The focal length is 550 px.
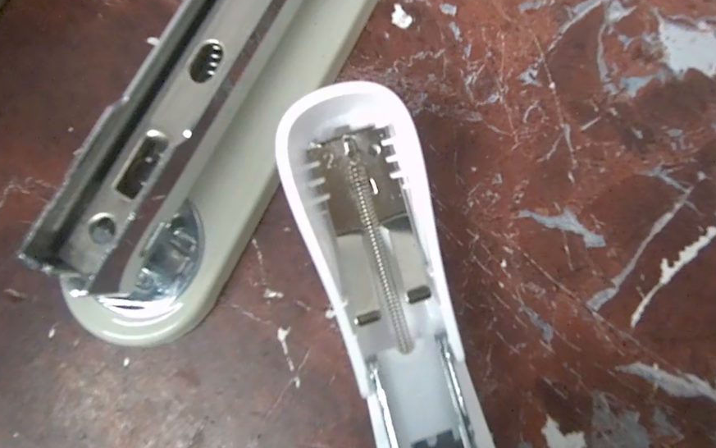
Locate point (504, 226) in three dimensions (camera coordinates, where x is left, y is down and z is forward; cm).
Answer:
(-3.7, 0.0, 13.6)

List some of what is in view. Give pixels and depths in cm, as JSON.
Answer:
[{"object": "small white open stapler", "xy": [376, 220], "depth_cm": 11.8}]

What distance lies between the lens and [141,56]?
0.150 meters

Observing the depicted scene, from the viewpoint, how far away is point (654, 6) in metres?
0.135

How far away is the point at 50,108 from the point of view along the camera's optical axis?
152 mm

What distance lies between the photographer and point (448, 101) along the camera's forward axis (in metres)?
0.139

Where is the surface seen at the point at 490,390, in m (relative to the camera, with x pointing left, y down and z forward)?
(-0.032, 0.037, 0.133)

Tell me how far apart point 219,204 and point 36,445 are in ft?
0.221

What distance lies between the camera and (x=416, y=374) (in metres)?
0.119

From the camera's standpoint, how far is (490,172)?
5.39 inches

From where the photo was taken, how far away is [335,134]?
113 mm

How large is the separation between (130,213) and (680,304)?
125 millimetres

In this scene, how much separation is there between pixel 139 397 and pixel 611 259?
118mm

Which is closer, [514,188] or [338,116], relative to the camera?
[338,116]

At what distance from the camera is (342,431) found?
137 mm

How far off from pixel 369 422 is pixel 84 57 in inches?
4.44
